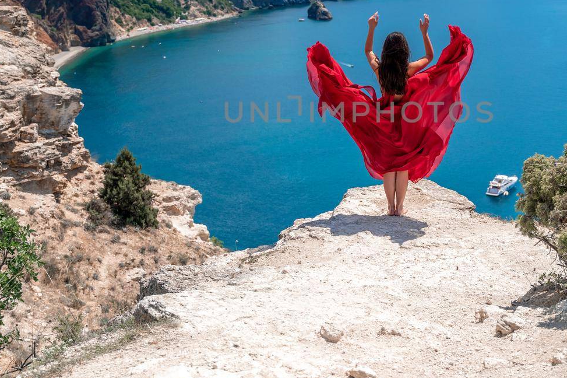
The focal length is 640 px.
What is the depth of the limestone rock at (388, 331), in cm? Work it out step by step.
Endpoints: (378, 331), (402, 333)
Actual size ≈ 20.7 cm
Apparent size = √((402 - 378)² + (333 - 331)²) = 24 px
Depth = focal length · actual size / apparent size = 640 · 20.7 / 24 = 552.0 cm
